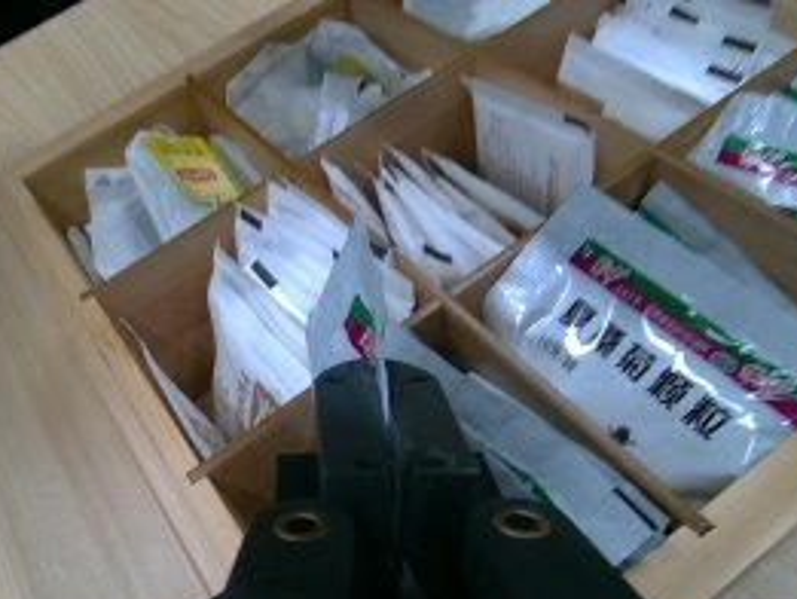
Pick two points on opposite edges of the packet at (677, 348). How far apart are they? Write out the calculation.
True size ≈ 6.7 cm
Edges: (539, 229), (782, 439)
Size in the image = sqrt((782 - 539)^2 + (439 - 229)^2) = 321 px
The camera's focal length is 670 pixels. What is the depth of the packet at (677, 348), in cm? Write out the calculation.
Distance = focal length * true size / size in the image = 670 * 6.7 / 321 = 14.0 cm
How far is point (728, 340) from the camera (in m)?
0.13
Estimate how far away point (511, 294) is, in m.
0.16
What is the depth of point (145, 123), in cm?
23.0
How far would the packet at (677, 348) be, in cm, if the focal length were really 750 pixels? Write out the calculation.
Distance = focal length * true size / size in the image = 750 * 6.7 / 321 = 15.7 cm
